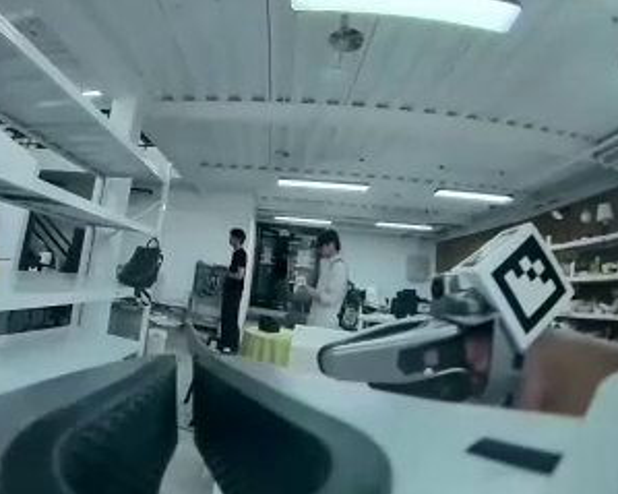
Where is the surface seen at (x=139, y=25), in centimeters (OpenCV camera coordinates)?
(-115.0, -168.6, 173.2)

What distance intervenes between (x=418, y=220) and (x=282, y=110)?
448.9cm

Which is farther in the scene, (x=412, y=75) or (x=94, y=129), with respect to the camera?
(x=412, y=75)

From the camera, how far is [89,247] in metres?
2.096

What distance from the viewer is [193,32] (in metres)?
1.901

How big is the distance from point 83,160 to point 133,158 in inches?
21.66

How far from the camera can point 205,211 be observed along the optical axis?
5714 millimetres

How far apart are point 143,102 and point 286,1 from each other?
1649 millimetres

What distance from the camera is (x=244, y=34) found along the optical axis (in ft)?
6.558

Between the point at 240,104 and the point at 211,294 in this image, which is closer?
the point at 240,104

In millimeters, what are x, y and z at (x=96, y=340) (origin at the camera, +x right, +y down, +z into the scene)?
(-1435, 733, 1846)

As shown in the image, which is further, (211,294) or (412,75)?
(211,294)

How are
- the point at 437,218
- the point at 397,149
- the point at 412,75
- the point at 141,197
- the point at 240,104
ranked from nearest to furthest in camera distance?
the point at 412,75, the point at 240,104, the point at 397,149, the point at 141,197, the point at 437,218

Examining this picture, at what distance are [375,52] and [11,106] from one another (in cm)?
253.7

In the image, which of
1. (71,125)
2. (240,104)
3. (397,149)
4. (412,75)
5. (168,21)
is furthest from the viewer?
(397,149)

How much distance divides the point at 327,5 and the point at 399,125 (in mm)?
1962

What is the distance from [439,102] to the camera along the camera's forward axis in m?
2.978

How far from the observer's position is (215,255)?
572.4cm

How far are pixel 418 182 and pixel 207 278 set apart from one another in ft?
13.221

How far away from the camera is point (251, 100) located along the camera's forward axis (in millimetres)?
2959

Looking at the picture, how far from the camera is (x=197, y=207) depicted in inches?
224.07

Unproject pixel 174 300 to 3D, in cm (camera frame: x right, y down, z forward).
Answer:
(-245.9, 109.5, 556.2)

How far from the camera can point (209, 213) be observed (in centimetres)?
573.1
